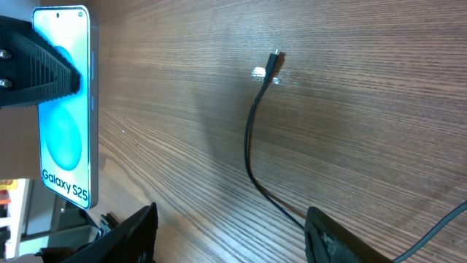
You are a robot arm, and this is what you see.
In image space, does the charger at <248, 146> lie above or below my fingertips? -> above
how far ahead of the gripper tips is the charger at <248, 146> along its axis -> 20.6 cm
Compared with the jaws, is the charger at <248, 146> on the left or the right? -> right
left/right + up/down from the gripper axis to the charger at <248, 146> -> 2.2 cm right and 7.8 cm down
